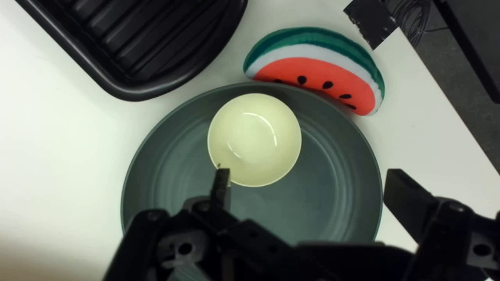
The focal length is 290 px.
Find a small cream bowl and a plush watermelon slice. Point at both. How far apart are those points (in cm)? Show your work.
Small cream bowl: at (254, 137), depth: about 27.4 cm
Plush watermelon slice: at (324, 74), depth: about 23.9 cm
Offset in the image plane: about 7.8 cm
Depth offset = 27.4 - 23.9 = 3.5 cm
Distance = sqrt(offset in the image plane^2 + depth offset^2) = sqrt(7.8^2 + 3.5^2) = 8.5 cm
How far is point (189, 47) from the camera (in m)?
0.261
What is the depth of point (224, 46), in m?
0.246
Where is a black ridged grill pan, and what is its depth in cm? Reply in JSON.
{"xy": [156, 43], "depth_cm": 26.2}
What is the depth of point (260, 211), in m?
0.308
